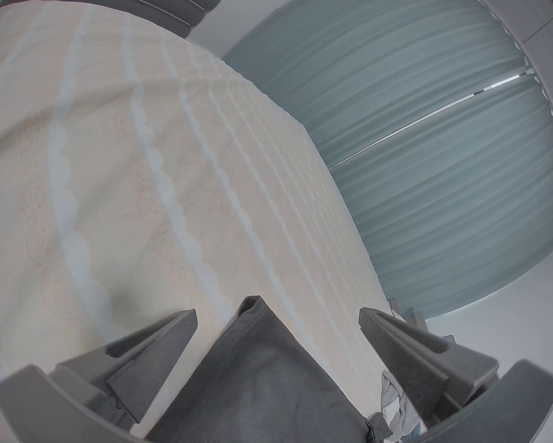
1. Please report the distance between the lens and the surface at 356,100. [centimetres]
It's 109.5 centimetres away.
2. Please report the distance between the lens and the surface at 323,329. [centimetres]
It's 23.3 centimetres away.
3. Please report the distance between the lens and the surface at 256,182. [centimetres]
It's 25.2 centimetres away.
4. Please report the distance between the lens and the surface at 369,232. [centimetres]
It's 129.9 centimetres away.
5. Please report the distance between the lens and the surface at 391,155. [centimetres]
It's 110.2 centimetres away.
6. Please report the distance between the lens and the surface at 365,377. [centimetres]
It's 28.9 centimetres away.
